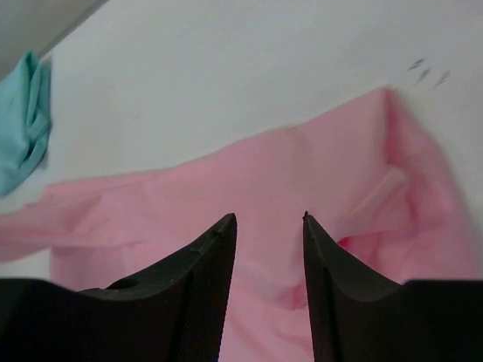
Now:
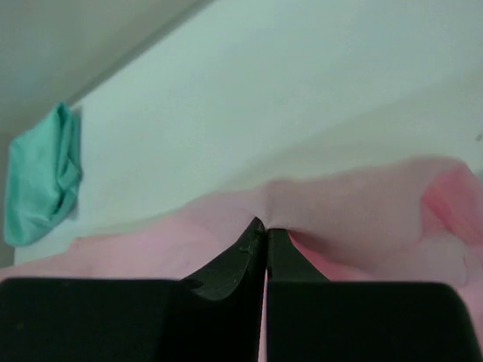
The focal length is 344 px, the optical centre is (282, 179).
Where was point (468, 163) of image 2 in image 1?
[400, 93]
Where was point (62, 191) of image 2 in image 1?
[31, 141]
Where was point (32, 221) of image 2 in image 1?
[5, 171]
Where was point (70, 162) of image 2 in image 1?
[39, 113]
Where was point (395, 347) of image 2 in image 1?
on the gripper
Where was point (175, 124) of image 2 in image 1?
[137, 70]
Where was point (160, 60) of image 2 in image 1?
[124, 6]
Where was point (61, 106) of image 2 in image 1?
[29, 57]
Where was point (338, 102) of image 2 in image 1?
[285, 39]
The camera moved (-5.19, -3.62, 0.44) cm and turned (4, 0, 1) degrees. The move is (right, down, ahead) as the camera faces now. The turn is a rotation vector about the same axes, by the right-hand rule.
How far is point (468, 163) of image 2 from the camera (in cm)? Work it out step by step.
Same point in image 1: (400, 93)
Lens distortion: small
Corrected for the turn = (400, 93) rotated by (-4, 0, -1) degrees = (397, 116)
Disparity in x = 397 − 468 = -71 px
Pixels from centre = 397 − 282 = 115 px
Depth = (focal length × move right − pixels from centre × move ahead) / disparity = (344 × (-5.19) − 115 × 0.44) / (-71) = (-1785.36 − 50.6) / (-71) = -1835.96 / (-71) = 25.9 cm
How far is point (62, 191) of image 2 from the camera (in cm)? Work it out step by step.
Same point in image 1: (31, 141)
Lens distortion: small
Corrected for the turn = (31, 141) rotated by (-4, 0, -1) degrees = (32, 170)
Disparity in x = 32 − 62 = -30 px
Pixels from centre = 32 − 282 = -250 px
Depth = (focal length × move right − pixels from centre × move ahead) / disparity = (344 × (-5.19) − (-250) × 0.44) / (-30) = (-1785.36 − (-110)) / (-30) = -1675.36 / (-30) = 55.8 cm
